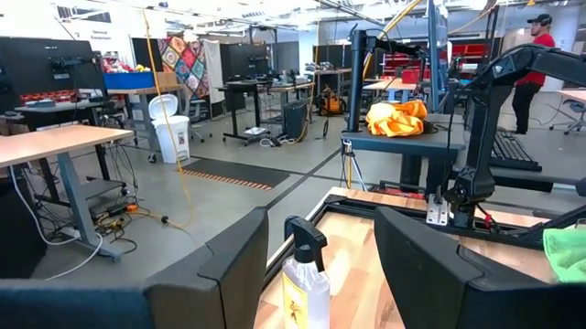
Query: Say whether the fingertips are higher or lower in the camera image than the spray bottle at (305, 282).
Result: In the camera image, the fingertips appear higher than the spray bottle at (305, 282).
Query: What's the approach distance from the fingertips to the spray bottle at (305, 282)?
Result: The spray bottle at (305, 282) is 247 mm ahead.
